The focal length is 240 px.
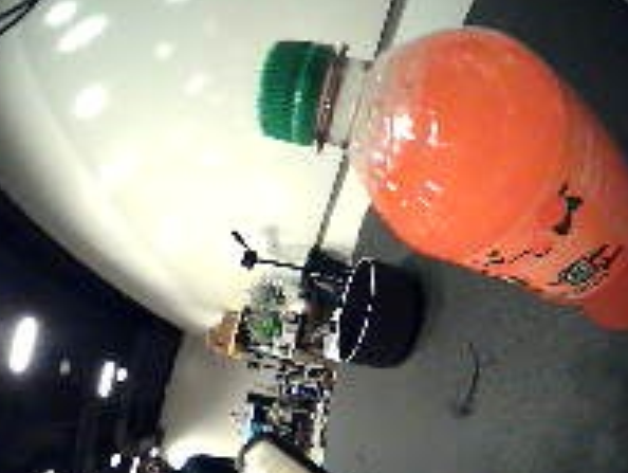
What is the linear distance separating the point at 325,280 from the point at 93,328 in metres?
4.642

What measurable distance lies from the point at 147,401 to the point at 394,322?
23.185 feet

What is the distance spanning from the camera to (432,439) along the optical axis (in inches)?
8.27

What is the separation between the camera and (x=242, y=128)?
0.797 metres

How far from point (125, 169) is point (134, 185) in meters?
0.122

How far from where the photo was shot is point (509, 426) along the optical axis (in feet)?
0.421

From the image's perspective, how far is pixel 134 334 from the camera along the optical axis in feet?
14.047

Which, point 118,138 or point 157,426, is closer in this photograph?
point 118,138

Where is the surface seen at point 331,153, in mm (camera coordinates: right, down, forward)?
(59, -280, 825)

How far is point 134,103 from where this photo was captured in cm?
72.0

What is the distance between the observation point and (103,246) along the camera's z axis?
200.7cm

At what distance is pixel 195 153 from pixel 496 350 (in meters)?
1.081

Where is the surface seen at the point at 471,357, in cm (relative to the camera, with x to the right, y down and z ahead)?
(17.4, 12.2, 21.7)

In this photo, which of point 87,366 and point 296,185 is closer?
point 296,185

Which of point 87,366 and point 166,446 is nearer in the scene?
point 87,366

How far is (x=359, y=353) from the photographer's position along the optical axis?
13.64 inches

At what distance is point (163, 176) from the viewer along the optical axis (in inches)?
41.80

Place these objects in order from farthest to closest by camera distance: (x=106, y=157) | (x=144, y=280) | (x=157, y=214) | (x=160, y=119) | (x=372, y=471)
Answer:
(x=144, y=280) > (x=157, y=214) > (x=106, y=157) > (x=160, y=119) > (x=372, y=471)

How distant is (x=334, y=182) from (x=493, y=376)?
32.76 inches

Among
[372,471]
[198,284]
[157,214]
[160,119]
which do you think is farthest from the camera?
[198,284]

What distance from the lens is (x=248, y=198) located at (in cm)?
110.4

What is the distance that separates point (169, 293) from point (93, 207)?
1856mm

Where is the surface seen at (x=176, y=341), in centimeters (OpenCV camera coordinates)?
(-398.0, 286.6, 593.2)
